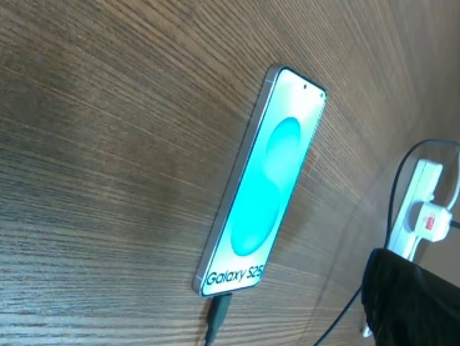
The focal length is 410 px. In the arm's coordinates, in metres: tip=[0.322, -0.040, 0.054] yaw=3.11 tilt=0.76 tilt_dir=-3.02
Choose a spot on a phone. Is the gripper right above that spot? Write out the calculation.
Phone: at (291, 103)
Where the gripper would land: (31, 167)
Gap right in the image: about 0.162 m
Gap up in the image: about -0.006 m (measured in the arm's xy plane; from this camera angle, the point appears above the landing spot)
Image right, in the arm's axes = (cos(yaw), sin(yaw)) = (cos(3.11), sin(3.11)) = (-1.000, 0.032)
Image up, in the arm's axes = (-sin(yaw), cos(yaw)) = (-0.032, -1.000)
Move = gap right * image right + gap up * image up = 0.162 * (-1.000, 0.032) + (-0.006) * (-0.032, -1.000) = (-0.162, 0.011) m
Target = tip + move = (0.322, -0.040) + (-0.162, 0.011) = (0.160, -0.029) m
Length of the move = sqrt((-0.162)^2 + 0.011^2) = 0.162 m
Lined up (within 0.02 m)? 0.162 >= 0.02, so no
